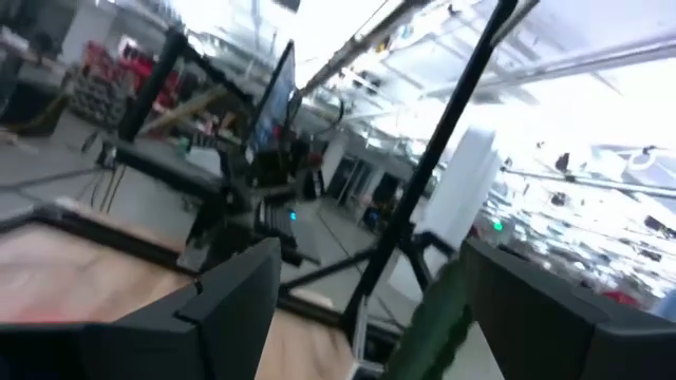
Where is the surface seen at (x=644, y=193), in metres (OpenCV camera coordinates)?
(3.393, 0.001, 3.776)

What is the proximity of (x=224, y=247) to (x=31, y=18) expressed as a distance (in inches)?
167.56

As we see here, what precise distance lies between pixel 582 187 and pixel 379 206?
8.197ft

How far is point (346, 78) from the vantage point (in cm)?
489.8

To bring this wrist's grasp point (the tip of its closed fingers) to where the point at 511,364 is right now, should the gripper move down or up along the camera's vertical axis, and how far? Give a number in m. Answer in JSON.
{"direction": "down", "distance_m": 0.022}

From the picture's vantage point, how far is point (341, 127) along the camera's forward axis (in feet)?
16.554

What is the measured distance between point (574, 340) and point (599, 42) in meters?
3.931

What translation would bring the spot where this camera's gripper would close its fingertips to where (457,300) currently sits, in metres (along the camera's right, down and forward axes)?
(0.121, 0.101, 0.274)

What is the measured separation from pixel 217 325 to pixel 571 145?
5.183 m

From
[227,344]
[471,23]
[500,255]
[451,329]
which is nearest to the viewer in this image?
[227,344]

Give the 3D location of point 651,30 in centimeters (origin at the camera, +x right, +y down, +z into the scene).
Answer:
(241.8, -127.6, 264.5)

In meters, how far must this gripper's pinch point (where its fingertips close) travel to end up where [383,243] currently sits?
0.726

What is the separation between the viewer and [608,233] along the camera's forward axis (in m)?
3.955

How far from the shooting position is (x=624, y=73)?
3.048 metres

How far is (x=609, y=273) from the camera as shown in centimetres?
393.1

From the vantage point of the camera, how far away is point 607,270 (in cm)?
395.1

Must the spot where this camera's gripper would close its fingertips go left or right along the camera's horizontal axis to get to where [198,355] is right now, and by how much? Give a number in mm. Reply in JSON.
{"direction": "left", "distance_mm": 34}

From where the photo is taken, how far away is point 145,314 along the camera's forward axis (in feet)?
0.199

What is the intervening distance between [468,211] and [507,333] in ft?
13.388

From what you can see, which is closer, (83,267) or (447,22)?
(83,267)

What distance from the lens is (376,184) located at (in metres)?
4.622

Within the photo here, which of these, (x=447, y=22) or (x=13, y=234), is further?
(x=447, y=22)

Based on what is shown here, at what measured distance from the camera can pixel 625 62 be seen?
2939 millimetres

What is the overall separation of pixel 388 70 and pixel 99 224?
465.0cm

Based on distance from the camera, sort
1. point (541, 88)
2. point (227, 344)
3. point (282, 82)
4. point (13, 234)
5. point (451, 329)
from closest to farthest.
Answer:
point (227, 344), point (451, 329), point (13, 234), point (282, 82), point (541, 88)

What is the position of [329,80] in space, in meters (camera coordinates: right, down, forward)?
(-0.170, -1.604, 4.855)

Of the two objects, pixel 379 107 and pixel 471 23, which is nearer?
pixel 471 23
